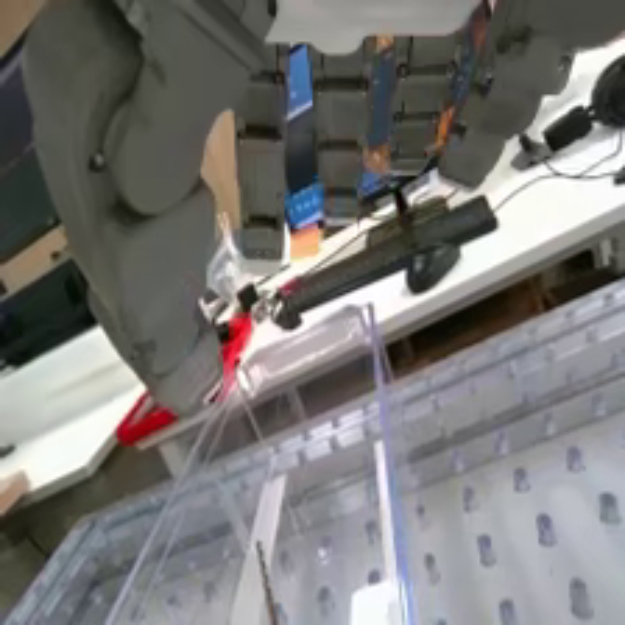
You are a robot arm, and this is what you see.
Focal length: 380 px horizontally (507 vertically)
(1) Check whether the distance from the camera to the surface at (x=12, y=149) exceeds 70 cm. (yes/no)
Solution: Yes
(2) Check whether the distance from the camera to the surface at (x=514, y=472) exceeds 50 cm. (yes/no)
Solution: No
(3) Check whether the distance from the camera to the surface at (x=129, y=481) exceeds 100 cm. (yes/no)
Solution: No
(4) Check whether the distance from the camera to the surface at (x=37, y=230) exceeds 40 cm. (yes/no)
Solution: Yes
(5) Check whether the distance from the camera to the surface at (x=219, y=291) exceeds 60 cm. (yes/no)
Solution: Yes
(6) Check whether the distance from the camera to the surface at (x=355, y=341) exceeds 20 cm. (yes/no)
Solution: Yes
